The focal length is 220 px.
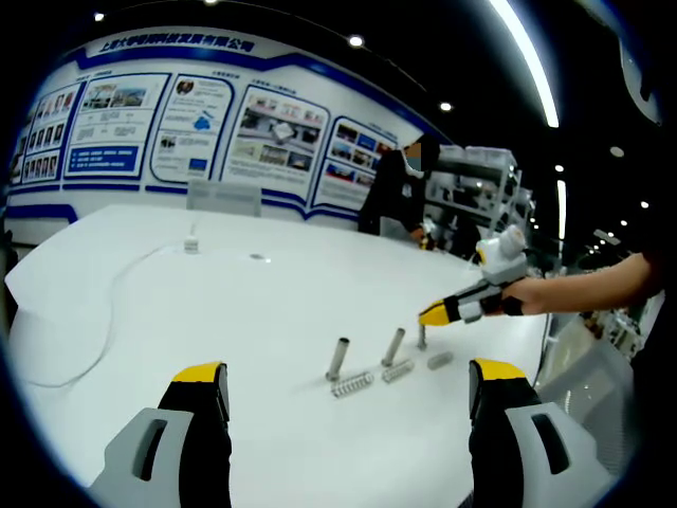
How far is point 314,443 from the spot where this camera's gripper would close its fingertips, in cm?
11.0

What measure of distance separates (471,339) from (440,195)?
2.37m

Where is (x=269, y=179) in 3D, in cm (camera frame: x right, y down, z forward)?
(-76.7, -81.2, 207.4)

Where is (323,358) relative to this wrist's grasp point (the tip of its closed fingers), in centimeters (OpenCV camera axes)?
(-3.1, 6.7, 15.0)

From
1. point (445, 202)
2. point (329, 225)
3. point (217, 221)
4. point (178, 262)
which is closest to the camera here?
point (178, 262)

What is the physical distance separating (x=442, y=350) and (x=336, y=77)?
9.058 ft

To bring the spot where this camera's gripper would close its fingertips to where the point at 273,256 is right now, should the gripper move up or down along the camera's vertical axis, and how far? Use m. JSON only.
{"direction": "up", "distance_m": 0.067}

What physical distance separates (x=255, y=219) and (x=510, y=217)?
2.73 meters

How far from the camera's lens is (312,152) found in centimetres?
219.6

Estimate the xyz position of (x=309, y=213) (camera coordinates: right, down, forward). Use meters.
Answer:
(-0.401, -0.523, 2.467)

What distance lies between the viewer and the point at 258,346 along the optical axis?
0.821ft

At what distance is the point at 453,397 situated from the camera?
0.23 m

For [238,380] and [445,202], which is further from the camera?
[445,202]

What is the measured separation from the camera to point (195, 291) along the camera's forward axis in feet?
1.01

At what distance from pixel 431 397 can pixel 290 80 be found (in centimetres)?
259.4

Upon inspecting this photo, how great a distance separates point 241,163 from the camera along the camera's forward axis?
6.088 ft

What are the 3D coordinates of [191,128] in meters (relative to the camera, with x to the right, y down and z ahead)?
(-1.405, -1.203, 1.434)

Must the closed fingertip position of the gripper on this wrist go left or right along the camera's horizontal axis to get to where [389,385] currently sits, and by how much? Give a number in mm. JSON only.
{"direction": "right", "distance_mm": 51}

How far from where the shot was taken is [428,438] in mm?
165

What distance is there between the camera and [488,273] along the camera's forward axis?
28.0 cm

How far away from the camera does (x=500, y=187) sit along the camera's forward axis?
175.2 cm

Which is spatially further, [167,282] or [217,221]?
[217,221]

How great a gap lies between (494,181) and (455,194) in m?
0.67

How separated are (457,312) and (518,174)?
293.1cm

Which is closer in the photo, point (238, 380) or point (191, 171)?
point (238, 380)

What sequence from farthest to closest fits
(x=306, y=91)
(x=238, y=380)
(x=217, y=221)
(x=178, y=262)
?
(x=306, y=91) > (x=217, y=221) > (x=178, y=262) > (x=238, y=380)

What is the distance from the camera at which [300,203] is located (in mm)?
2371
